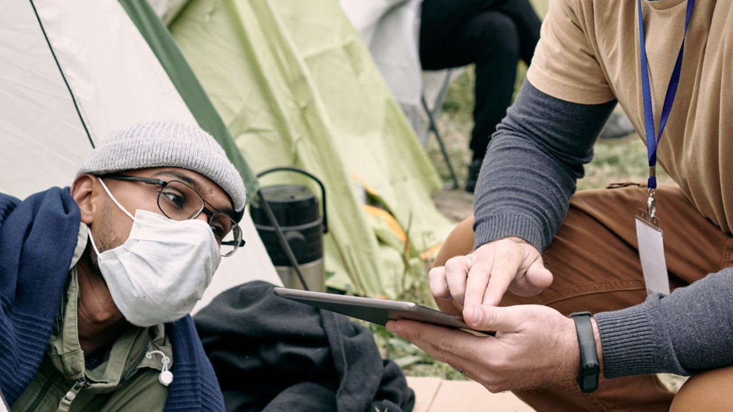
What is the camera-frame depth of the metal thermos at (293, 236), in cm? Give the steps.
Edge pixels: (289, 166), (289, 287)
True span parallel to the image plane ≈ 32.0 cm
Apparent span = 287 - 166 = 121 px
Focal length ≈ 1120 px
Distance from the camera = focal length * true span / apparent span = 1120 * 32.0 / 121 = 296.2 cm
